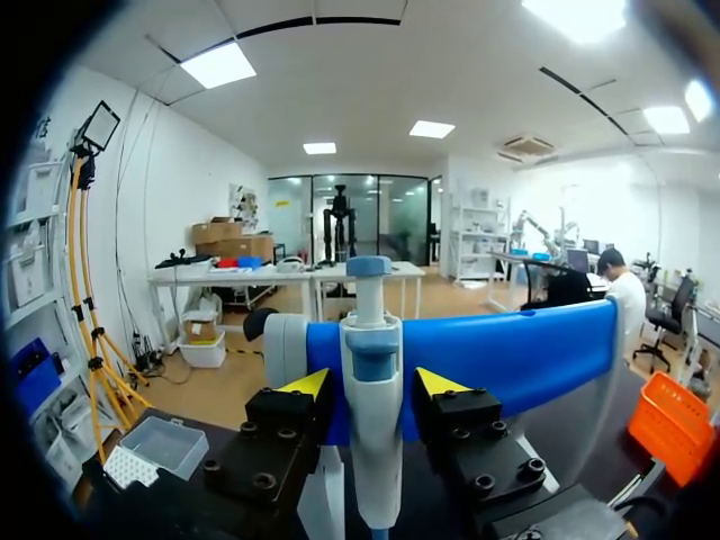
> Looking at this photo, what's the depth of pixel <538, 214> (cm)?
422.7
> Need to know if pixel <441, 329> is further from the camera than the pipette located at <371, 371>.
yes
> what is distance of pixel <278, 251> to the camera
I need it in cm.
400.8
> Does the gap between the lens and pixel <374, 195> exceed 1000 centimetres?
no
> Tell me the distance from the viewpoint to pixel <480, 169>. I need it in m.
4.101
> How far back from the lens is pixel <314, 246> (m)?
5.607
